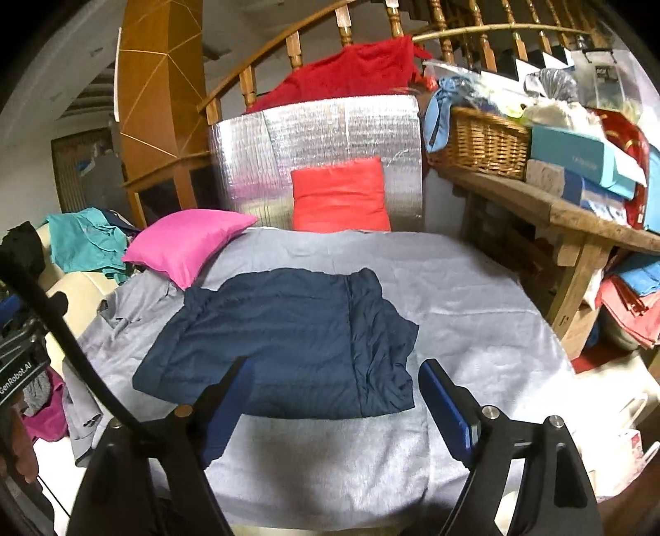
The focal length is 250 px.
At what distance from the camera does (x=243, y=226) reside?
0.842m

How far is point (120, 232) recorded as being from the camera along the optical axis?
776 millimetres

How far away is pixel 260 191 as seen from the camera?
1.155 m

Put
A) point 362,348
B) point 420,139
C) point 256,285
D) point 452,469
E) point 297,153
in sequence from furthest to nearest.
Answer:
1. point 297,153
2. point 420,139
3. point 256,285
4. point 362,348
5. point 452,469

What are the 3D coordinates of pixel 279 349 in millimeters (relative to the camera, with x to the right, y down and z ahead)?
(-84, 89, 370)

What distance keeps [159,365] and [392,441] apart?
1.336 feet

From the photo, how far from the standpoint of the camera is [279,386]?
0.328 meters

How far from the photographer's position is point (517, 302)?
0.498 m

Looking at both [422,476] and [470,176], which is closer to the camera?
[422,476]

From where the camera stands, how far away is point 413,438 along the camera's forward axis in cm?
28.6

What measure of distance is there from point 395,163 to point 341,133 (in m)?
0.282

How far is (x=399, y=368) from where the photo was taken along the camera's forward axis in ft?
1.125

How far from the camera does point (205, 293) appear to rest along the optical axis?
53.5 centimetres

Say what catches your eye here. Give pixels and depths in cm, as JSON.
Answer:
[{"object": "jacket", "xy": [289, 342], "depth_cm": 38.0}, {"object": "basket", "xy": [479, 144], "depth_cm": 59.4}, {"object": "pale grey bed cover", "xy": [454, 297], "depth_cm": 53.7}, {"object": "foil panel", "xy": [322, 140], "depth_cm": 100.6}, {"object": "deep red cloth", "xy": [347, 78], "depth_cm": 83.2}]

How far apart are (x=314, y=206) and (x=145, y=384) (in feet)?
2.934

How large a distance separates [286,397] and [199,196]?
111.1cm

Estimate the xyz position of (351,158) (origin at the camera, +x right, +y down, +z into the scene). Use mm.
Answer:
(76, -603, 1043)
